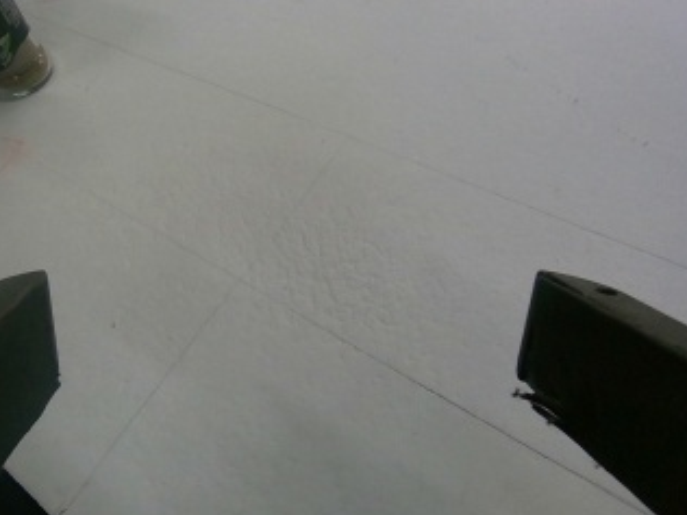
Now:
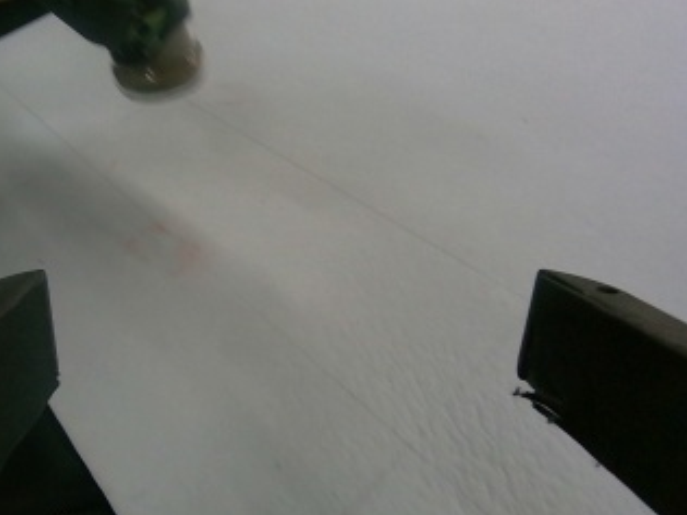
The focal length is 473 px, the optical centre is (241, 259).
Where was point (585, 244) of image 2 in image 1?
[392, 79]
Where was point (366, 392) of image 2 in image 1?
[198, 241]
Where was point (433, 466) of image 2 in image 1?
[263, 291]
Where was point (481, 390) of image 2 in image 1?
[304, 218]
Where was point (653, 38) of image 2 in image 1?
out of view
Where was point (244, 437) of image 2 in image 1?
[80, 307]
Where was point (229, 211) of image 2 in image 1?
[52, 103]
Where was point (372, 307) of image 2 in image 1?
[201, 166]
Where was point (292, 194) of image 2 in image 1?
[117, 76]
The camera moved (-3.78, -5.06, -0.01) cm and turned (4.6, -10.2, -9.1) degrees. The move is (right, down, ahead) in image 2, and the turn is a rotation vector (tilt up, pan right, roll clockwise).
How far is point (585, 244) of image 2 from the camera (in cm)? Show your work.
In image 1: (392, 79)
Lens distortion: small
With the camera's turn undone = (392, 79) rotated by (-4.6, 10.2, 9.1) degrees = (512, 143)
Parallax in y = 143 - 244 = -101 px
Pixels from centre = 143 - 259 = -116 px
Depth = (focal length * move down - pixels from centre * move ahead) / parallax = (473 * (-5.06) - (-116) * (-0.01)) / (-101) = (-2393.38 - 1.16) / (-101) = -2394.54 / (-101) = 23.7 cm
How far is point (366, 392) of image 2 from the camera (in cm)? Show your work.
In image 1: (198, 241)
Lens distortion: small
With the camera's turn undone = (198, 241) rotated by (-4.6, 10.2, 9.1) degrees = (282, 279)
Parallax in y = 279 - 392 = -113 px
Pixels from centre = 279 - 259 = 20 px
Depth = (focal length * move down - pixels from centre * move ahead) / parallax = (473 * (-5.06) - 20 * (-0.01)) / (-113) = (-2393.38 - (-0.2)) / (-113) = -2393.18 / (-113) = 21.2 cm
